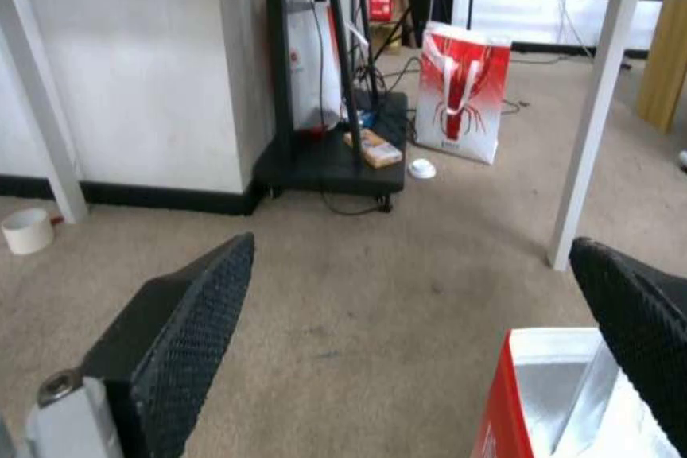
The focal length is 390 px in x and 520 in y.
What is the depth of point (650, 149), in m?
1.471
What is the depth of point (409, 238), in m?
0.971
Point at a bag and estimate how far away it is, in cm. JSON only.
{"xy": [465, 65], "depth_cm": 122.5}
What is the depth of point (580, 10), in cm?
255.2
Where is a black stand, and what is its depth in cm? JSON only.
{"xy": [298, 161], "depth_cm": 108.3}
